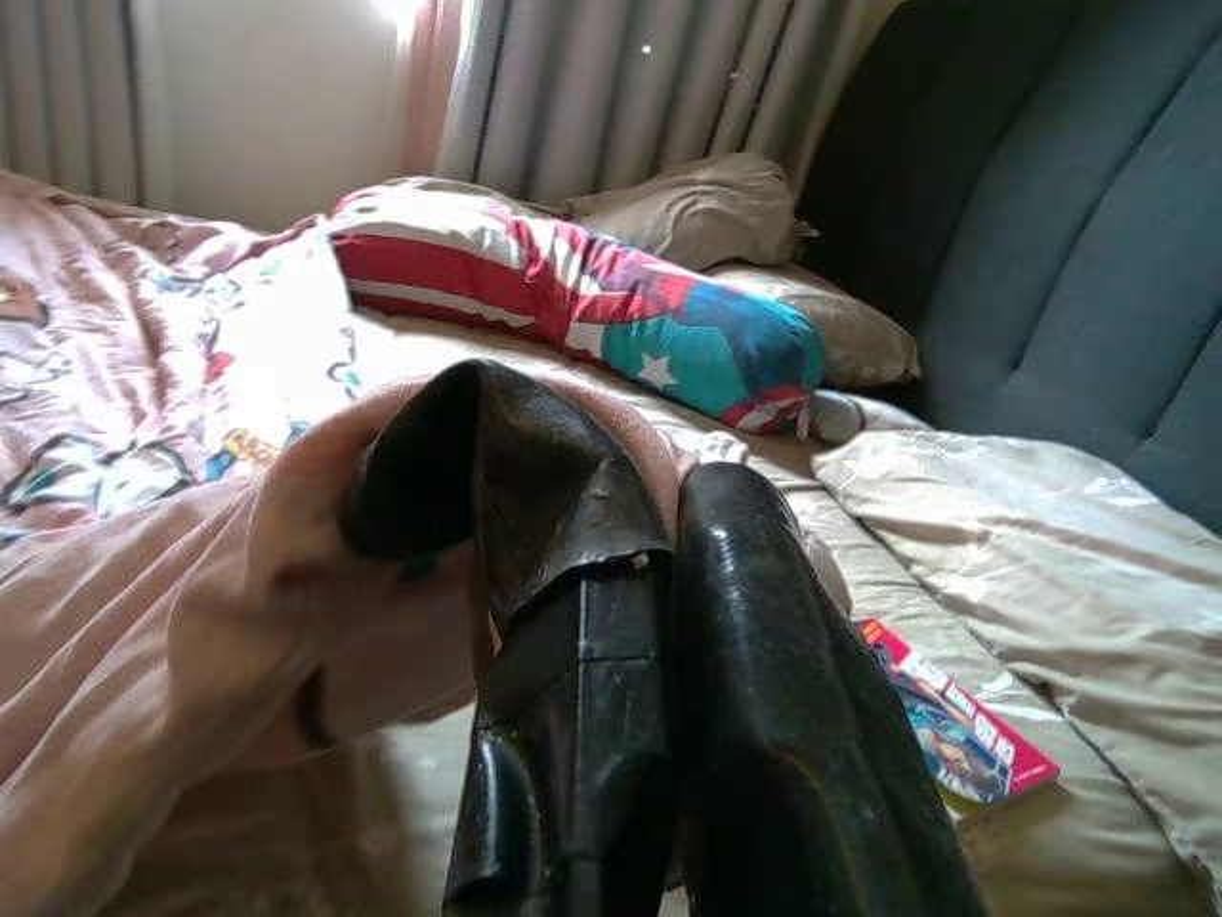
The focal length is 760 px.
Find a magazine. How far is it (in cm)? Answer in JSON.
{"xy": [955, 717], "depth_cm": 69.6}
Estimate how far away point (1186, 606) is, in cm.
74.5
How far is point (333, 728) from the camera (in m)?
0.165
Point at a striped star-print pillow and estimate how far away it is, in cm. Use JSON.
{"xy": [573, 297], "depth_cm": 123.4}
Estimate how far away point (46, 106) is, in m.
1.377
